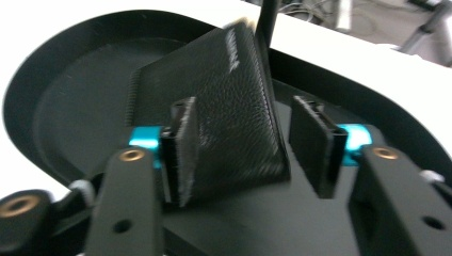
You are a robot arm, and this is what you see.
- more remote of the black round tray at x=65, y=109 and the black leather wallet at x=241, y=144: the black round tray
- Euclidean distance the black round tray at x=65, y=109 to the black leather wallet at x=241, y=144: 5.7 inches
